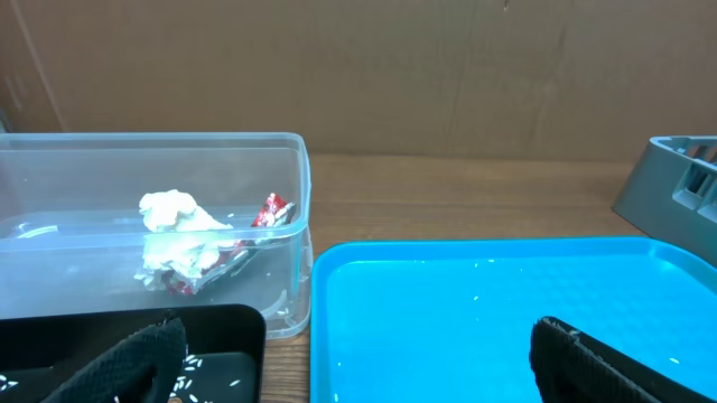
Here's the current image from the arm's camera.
Distance from the end of the fingers to the black tray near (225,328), please.
(1) 20.3 centimetres (2) 11.7 centimetres (3) 6.7 centimetres
-> (1)
